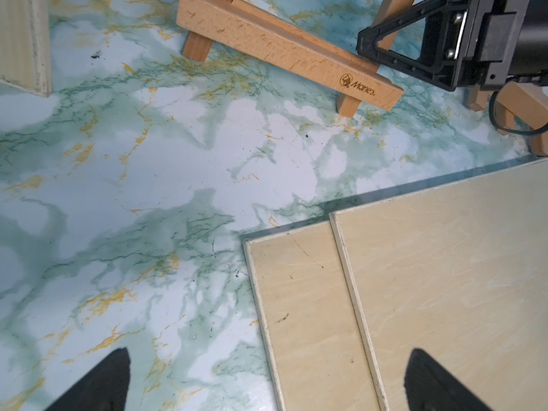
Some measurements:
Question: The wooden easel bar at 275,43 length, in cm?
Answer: approximately 19.9 cm

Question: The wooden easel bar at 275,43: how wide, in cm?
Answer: approximately 3.4 cm

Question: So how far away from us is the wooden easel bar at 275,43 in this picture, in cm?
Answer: approximately 22.3 cm

